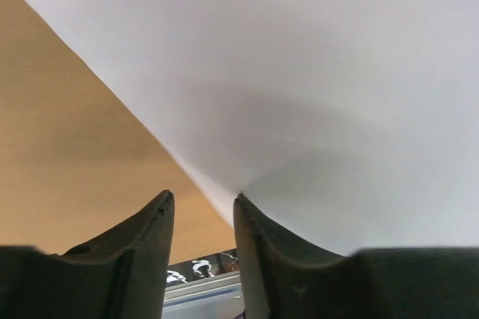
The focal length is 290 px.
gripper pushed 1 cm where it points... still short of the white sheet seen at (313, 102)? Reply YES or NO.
YES.
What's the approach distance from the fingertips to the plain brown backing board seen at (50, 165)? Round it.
2 cm.
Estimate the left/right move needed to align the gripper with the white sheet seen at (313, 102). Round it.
5 cm right.
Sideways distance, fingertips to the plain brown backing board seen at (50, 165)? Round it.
9 cm left.
